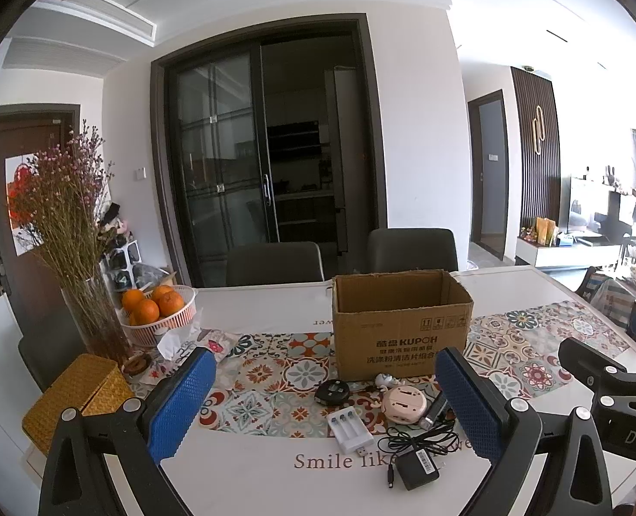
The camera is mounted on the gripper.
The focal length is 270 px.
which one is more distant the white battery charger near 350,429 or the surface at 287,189 the surface at 287,189
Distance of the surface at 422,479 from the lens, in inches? 8.7 in
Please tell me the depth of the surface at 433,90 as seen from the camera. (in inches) 52.7 in
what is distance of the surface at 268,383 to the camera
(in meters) 0.459 m
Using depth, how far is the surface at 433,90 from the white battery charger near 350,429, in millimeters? 1812 mm
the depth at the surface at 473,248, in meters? 3.287 m
